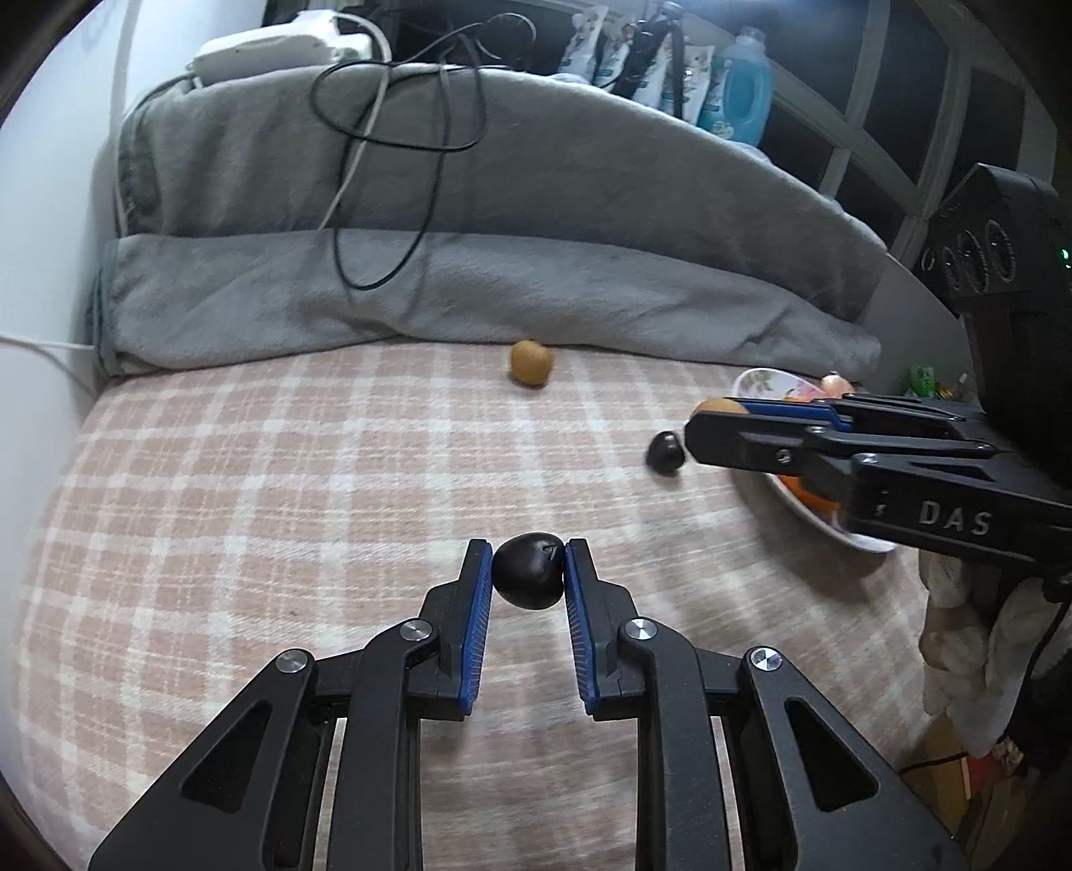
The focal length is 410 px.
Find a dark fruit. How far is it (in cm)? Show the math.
Location: (526, 567)
Opposite edges: (527, 533), (527, 609)
Apparent size = 609 - 533 = 76 px
Actual size ≈ 2.3 cm
Depth = focal length × actual size / apparent size = 410 × 2.3 / 76 = 12.4 cm
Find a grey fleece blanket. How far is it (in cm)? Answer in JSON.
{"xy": [601, 222], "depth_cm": 29.4}
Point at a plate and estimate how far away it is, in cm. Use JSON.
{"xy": [757, 382], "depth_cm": 28.5}
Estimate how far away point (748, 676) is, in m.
0.062
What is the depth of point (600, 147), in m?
0.246
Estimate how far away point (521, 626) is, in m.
0.157
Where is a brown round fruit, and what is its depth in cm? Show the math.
Location: (530, 361)
Opposite edges: (510, 355), (550, 371)
Apparent size = √((550 - 510)² + (371 - 355)²) = 43 px
Actual size ≈ 2.8 cm
Depth = focal length × actual size / apparent size = 410 × 2.8 / 43 = 26.7 cm
